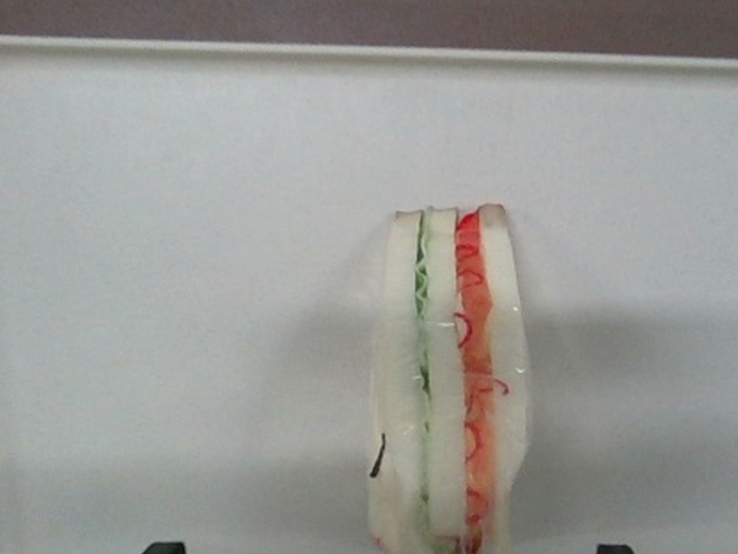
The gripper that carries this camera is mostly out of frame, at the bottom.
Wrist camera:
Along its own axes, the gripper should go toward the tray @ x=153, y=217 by 11 cm to the left and 8 cm up.
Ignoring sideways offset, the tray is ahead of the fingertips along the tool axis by 13 cm.
